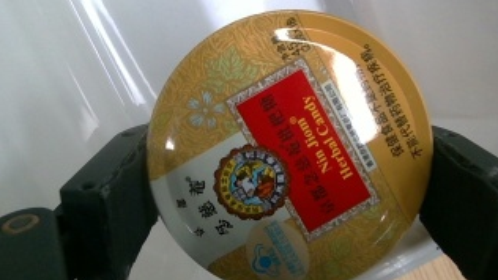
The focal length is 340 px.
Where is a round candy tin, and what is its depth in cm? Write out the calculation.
Position in the image: (290, 145)
Opposite edges: (148, 151), (431, 151)
Apparent size = 431 - 148 = 283 px
Actual size ≈ 6.8 cm
Distance from the camera = focal length × actual size / apparent size = 340 × 6.8 / 283 = 8.2 cm
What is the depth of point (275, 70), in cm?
7.7
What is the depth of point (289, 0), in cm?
20.0
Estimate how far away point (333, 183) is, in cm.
8.1
